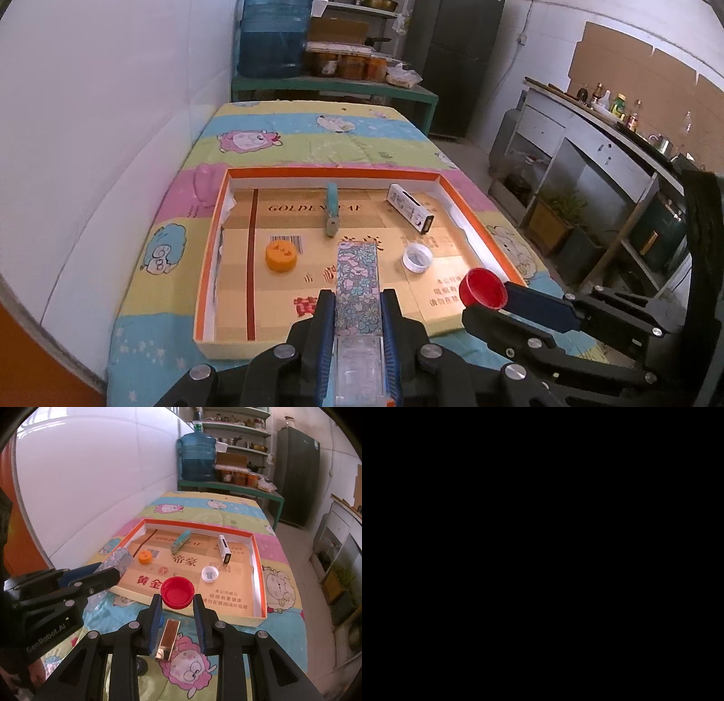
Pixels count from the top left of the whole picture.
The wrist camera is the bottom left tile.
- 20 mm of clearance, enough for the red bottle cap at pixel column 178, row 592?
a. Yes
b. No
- b
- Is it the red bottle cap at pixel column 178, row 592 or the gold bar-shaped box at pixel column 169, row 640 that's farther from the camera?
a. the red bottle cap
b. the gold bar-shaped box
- b
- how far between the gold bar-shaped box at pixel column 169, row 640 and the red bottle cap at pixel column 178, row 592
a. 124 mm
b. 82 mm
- b
